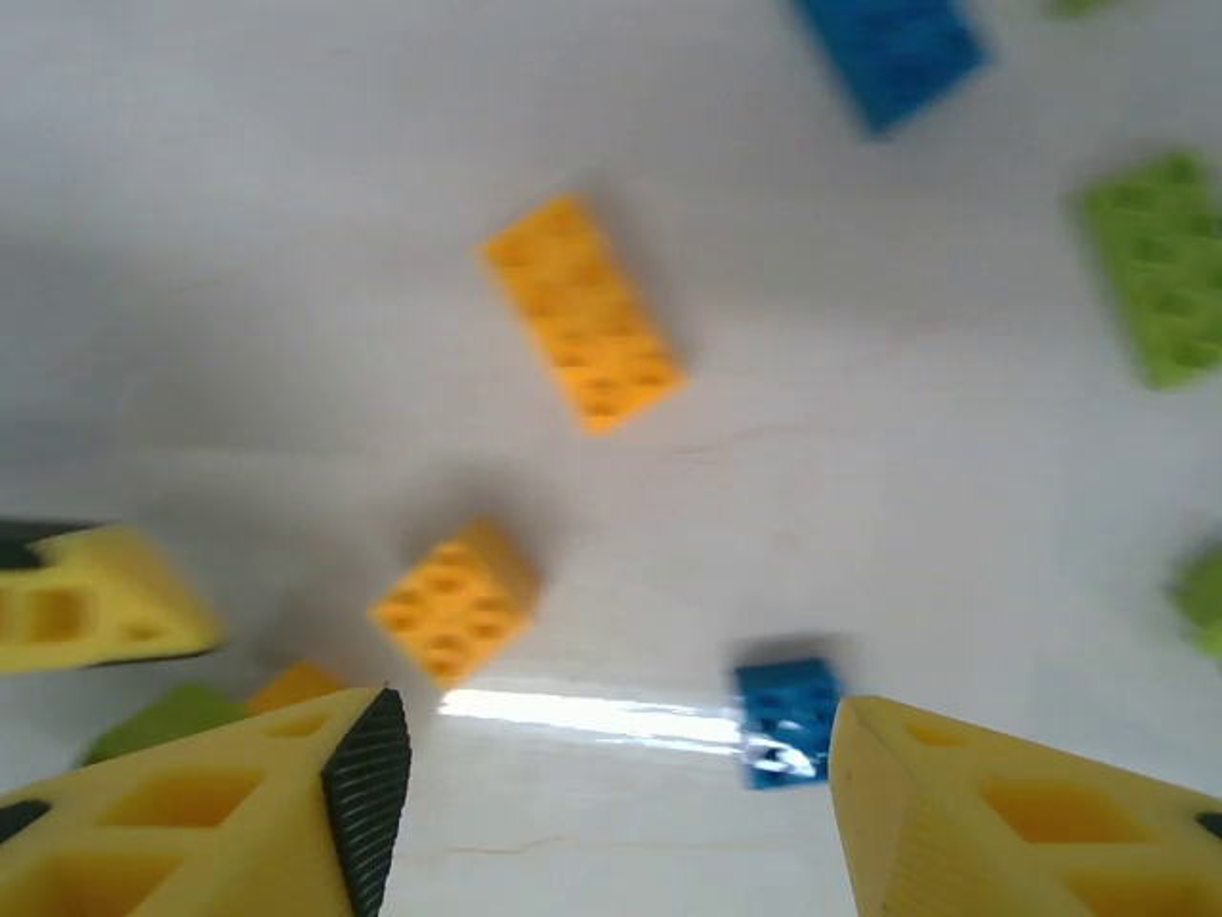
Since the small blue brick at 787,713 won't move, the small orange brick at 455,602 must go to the right in the image to meet it.
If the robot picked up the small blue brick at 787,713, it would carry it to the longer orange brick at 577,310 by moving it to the left in the frame.
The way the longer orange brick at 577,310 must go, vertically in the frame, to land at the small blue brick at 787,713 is down.
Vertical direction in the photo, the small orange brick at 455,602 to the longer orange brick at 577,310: up.
